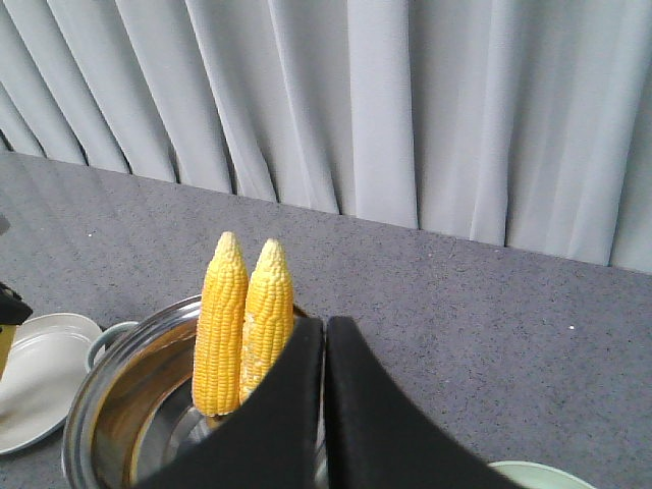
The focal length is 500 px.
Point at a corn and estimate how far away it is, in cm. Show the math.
Position in the image: (218, 341)
Opposite edges: (214, 414), (226, 232)
Size in pixels = √((226 - 214)² + (414 - 232)²) = 182 px
Real size ≈ 17.8 cm
Depth = focal length × real size / size in pixels = 500 × 17.8 / 182 = 48.9 cm
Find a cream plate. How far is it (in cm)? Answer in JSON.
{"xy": [44, 376], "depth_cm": 64.2}
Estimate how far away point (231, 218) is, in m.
0.86
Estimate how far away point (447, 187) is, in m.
0.72
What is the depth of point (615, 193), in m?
0.59
